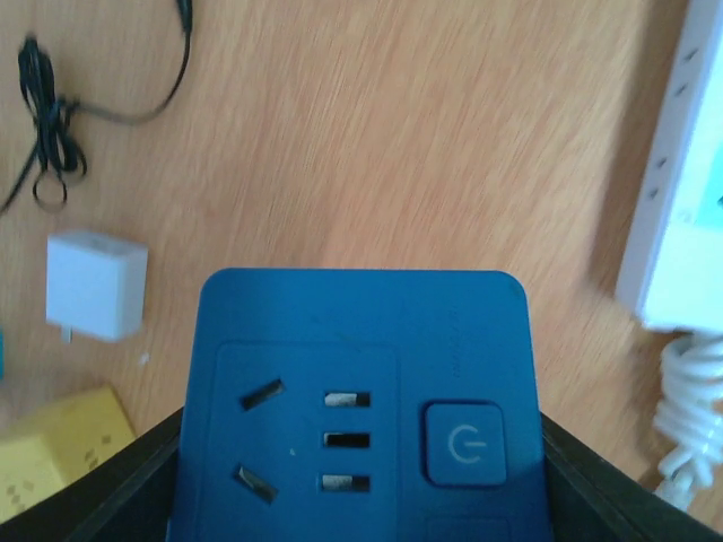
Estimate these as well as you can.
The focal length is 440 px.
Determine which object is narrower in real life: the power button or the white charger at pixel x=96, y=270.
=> The power button.
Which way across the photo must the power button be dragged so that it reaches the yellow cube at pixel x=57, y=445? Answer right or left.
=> Left.
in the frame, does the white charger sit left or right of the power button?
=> Left.
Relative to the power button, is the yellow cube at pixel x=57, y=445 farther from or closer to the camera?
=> Farther.
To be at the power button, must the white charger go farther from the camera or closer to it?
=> Closer.
